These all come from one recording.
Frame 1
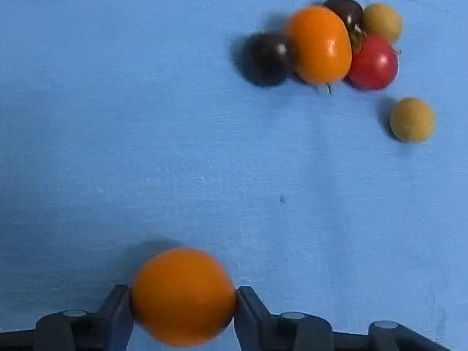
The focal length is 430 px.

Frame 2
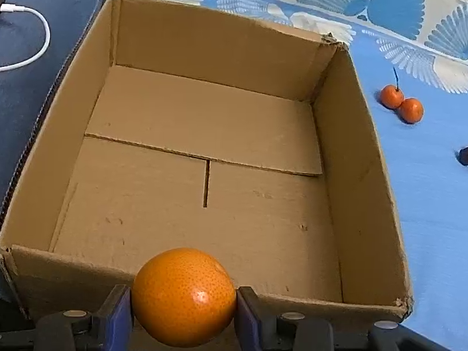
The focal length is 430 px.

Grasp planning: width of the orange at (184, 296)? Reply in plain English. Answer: The real-world width of the orange at (184, 296) is close to 1.3 inches.
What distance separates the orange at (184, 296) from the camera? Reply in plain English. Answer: In this image, the depth of the orange at (184, 296) is roughly 5.2 inches.
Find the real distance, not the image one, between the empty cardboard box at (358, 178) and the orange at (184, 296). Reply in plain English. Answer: The empty cardboard box at (358, 178) and the orange at (184, 296) sit about 11.7 inches from each other.
